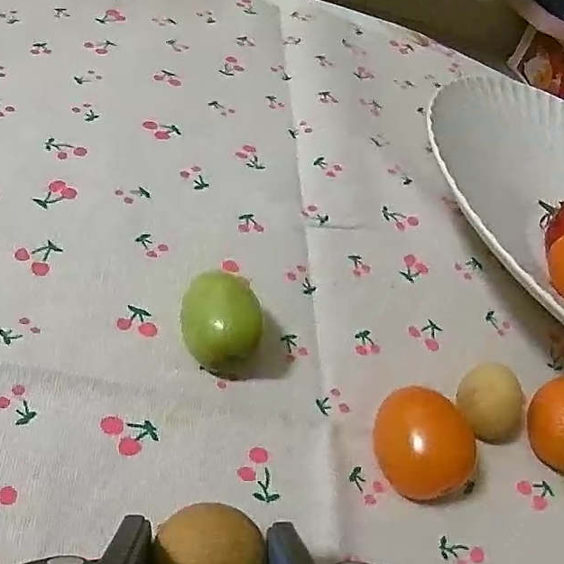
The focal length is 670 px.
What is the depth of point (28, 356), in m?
0.208
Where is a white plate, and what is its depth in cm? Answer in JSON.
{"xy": [510, 148], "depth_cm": 31.5}
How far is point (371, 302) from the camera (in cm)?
25.8
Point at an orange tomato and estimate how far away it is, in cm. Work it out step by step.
Position in the image: (425, 446)
Opposite edges: (400, 389), (445, 494)
Size in the image = √((445 − 400)² + (494 − 389)²) = 114 px
Real size ≈ 3.7 cm
Depth = focal length × real size / size in the image = 670 × 3.7 / 114 = 21.7 cm
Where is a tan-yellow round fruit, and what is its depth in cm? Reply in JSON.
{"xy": [209, 555], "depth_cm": 13.6}
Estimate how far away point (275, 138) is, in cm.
30.3
